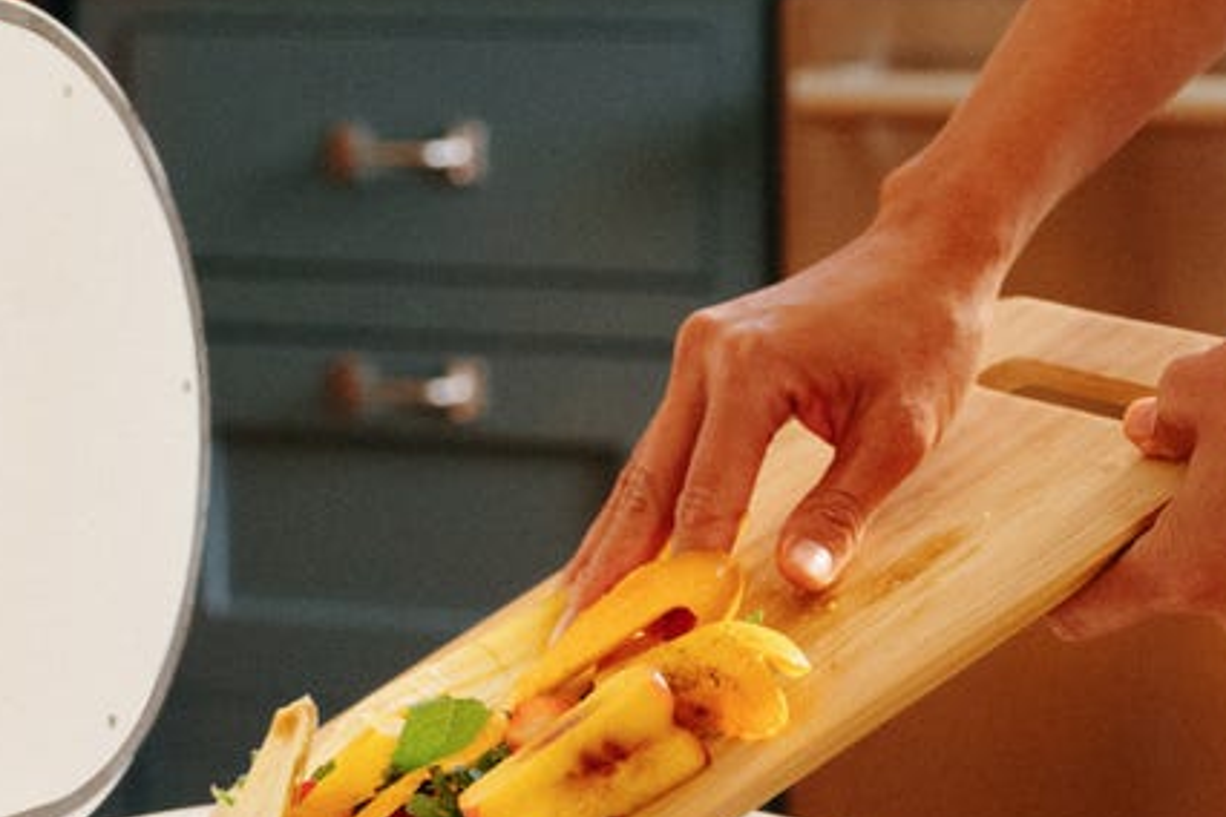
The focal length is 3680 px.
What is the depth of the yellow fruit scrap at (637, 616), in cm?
98.3
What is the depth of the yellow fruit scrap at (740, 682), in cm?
90.7
